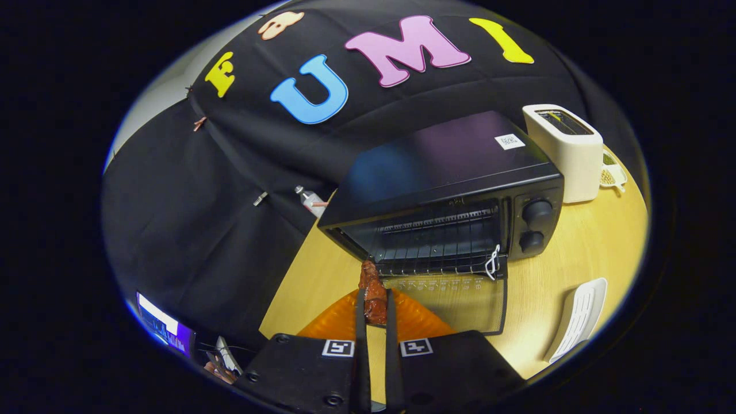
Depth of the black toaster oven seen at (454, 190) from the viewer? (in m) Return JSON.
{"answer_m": 0.18}
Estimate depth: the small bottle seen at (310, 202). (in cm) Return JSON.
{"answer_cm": 61}
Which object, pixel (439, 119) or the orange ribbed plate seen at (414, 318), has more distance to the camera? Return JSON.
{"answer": "pixel (439, 119)"}
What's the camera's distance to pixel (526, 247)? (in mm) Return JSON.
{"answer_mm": 182}
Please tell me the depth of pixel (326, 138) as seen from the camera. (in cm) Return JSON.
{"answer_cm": 74}
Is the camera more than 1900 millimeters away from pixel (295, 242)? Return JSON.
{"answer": false}
